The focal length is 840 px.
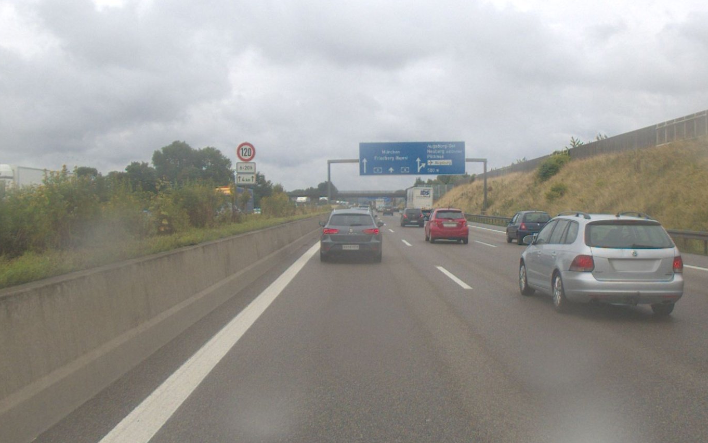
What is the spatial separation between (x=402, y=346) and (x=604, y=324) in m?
3.40

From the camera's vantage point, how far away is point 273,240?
21923 millimetres

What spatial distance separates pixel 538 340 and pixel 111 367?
5004 millimetres

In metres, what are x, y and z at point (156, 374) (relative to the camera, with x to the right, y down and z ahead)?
(-1.80, 1.32, 7.71)

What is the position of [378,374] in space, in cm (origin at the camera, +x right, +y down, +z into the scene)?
(23, 135, 782)

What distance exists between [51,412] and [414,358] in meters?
3.82

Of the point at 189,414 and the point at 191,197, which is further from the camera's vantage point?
the point at 191,197

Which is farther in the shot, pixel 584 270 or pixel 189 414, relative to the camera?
pixel 584 270

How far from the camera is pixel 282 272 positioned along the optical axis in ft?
63.9

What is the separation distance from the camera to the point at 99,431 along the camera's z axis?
18.9 ft

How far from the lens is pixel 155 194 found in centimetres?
1782

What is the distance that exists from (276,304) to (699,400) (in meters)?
7.65

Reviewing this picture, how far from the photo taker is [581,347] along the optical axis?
30.7ft

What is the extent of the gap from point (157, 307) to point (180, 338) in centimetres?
63

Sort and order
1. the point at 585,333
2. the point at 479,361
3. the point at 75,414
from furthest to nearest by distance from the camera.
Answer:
the point at 585,333 > the point at 479,361 > the point at 75,414

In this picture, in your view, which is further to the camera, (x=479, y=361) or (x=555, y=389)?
(x=479, y=361)

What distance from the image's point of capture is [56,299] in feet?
20.6

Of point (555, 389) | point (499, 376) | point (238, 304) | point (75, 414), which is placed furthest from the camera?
point (238, 304)

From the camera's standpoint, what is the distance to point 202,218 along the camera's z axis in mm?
22213

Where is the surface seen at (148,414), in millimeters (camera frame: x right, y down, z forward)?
(-1500, 1346, 6222)

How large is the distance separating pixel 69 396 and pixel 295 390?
1.85m

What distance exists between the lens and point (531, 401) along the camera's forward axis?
264 inches

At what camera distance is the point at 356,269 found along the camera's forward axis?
67.8 feet
